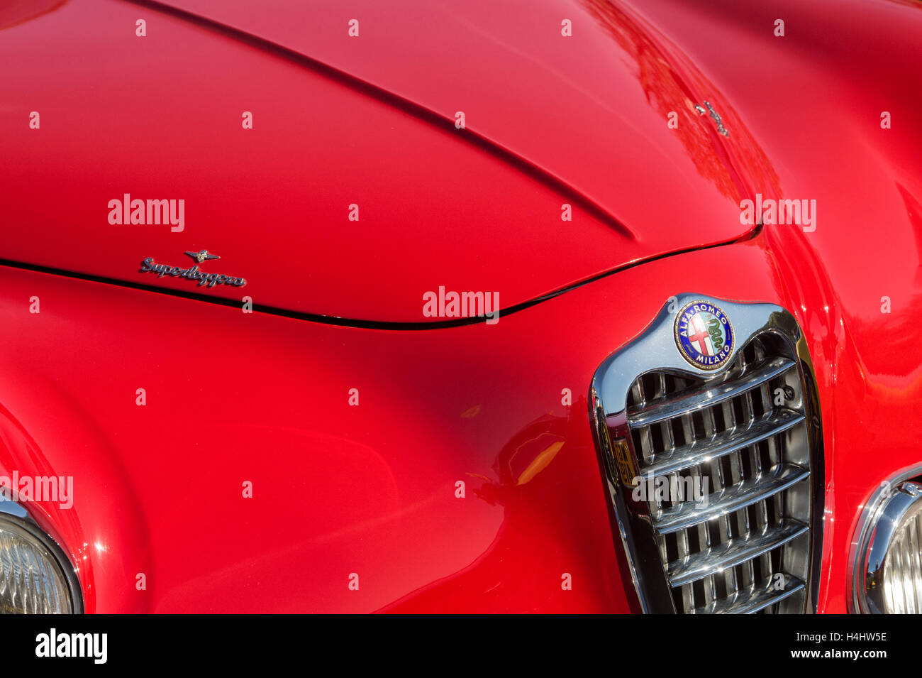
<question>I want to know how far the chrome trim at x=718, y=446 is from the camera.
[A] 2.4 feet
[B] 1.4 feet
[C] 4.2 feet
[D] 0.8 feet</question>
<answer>[C] 4.2 feet</answer>
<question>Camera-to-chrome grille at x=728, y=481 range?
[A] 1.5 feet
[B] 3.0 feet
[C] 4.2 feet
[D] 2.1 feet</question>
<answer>[C] 4.2 feet</answer>
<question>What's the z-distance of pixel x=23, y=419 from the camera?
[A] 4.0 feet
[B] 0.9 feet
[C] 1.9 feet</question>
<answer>[A] 4.0 feet</answer>
